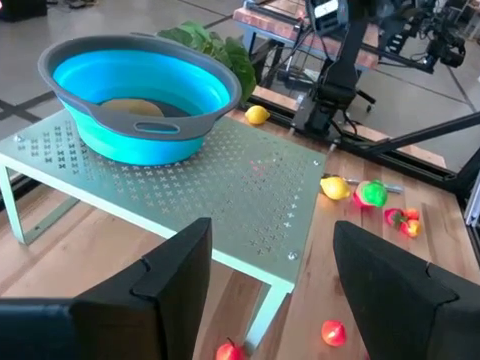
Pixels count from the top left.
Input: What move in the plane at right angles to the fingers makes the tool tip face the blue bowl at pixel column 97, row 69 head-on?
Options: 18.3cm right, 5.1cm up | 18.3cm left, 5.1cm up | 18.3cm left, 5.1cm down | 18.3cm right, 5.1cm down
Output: 18.3cm left, 5.1cm up
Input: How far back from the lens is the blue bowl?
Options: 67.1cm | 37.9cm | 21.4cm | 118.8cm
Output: 37.9cm
